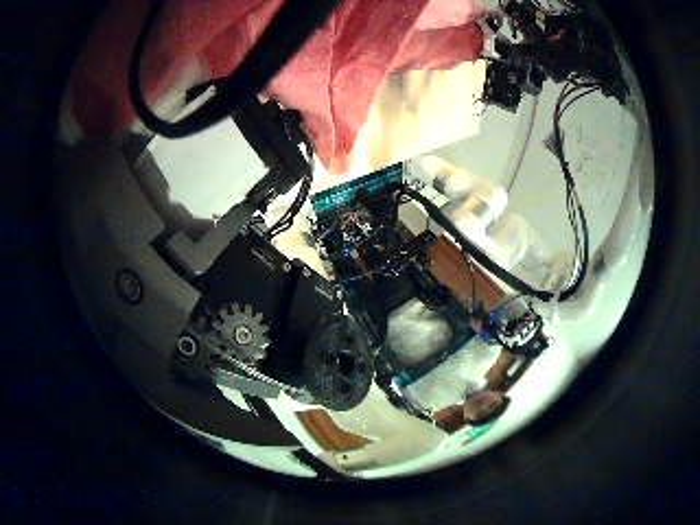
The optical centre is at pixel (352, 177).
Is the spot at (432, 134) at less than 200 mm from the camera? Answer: No.
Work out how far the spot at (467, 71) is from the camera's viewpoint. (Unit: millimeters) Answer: Maybe 417 mm.
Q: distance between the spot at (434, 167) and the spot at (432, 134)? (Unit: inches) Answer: roughly 4.1 in
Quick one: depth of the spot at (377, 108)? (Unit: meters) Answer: It's roughly 0.356 m from the lens.
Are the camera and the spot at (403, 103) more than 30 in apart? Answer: No.
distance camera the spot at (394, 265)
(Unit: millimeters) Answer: I'd estimate 304 mm.
